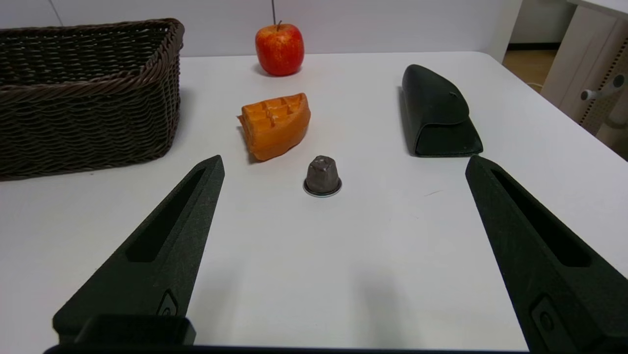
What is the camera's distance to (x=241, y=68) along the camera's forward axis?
1.761 feet

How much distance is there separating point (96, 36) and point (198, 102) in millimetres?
139

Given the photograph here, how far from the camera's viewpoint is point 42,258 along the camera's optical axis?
237 mm

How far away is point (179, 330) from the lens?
2.38 inches

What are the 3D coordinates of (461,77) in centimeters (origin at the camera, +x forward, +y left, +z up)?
(48.3, -22.0, 15.7)

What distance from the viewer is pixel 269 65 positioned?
491 mm

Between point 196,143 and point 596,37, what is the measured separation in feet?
4.173

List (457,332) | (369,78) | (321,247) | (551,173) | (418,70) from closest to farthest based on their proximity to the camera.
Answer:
(457,332) < (321,247) < (551,173) < (418,70) < (369,78)

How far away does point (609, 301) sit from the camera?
6.6 cm

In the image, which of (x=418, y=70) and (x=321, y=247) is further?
(x=418, y=70)

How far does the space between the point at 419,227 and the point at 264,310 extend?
13.1 centimetres

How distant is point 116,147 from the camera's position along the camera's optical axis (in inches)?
12.11

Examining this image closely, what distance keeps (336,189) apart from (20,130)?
282mm

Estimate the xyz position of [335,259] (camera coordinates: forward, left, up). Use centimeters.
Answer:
(22.8, -1.4, -5.6)

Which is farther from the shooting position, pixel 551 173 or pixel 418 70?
pixel 418 70

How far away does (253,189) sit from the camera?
29.2 centimetres

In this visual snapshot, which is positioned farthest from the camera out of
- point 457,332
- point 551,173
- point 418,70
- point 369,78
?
point 369,78

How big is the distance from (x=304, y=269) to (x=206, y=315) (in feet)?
0.225

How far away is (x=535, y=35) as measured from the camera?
2.406 meters

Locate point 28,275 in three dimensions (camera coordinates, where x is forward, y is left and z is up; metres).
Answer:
(0.226, 0.205, -0.067)

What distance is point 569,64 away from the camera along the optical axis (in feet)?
3.595

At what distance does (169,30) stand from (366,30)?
0.343 metres

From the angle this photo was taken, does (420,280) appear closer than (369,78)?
Yes
